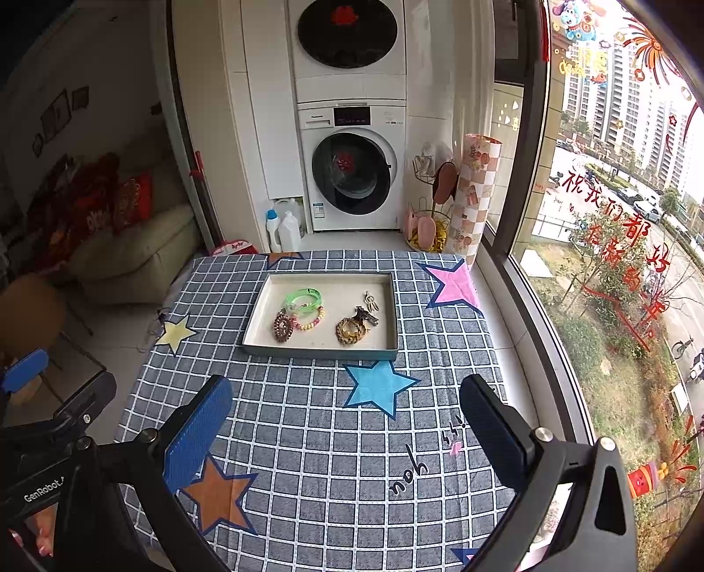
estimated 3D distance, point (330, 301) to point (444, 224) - 124.8 cm
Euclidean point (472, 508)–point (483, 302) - 120.4 cm
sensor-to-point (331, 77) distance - 104.1 cm
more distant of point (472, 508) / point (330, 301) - point (330, 301)
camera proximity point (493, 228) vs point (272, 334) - point (272, 334)
